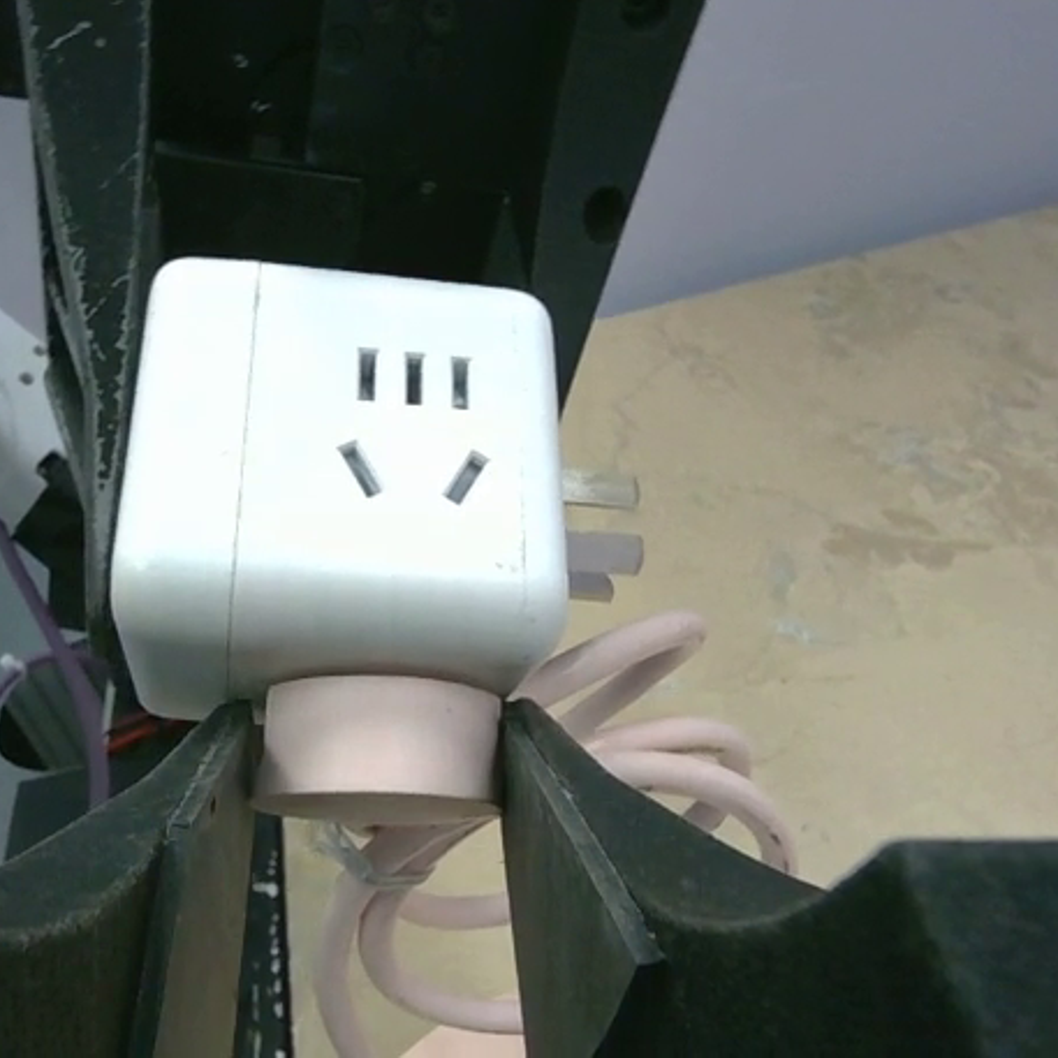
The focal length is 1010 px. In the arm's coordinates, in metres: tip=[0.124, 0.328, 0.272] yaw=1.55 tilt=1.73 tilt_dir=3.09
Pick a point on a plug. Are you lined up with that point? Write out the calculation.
Plug: pixel (341, 480)
Where the gripper would land, going straight down: (378, 693)
Error right in the picture ~ 0.003 m
Error up in the picture ~ 0.003 m
Picture right, in the arm's axes = (cos(yaw), sin(yaw)) = (cos(1.55), sin(1.55)) = (0.021, 1.000)
Picture up, in the arm's axes = (-sin(yaw), cos(yaw)) = (-1.000, 0.021)
Move = error right * picture right + error up * picture up = 0.003 * (0.021, 1.000) + 0.003 * (-1.000, 0.021) = (-0.003, 0.003) m
Goal = tip + move = (0.124, 0.328) + (-0.003, 0.003) = (0.121, 0.331) m
Distance to move = sqrt((-0.003)**2 + 0.003**2) = 0.004 m
Lined up (within 0.02 m)? 0.004 < 0.02, so yes
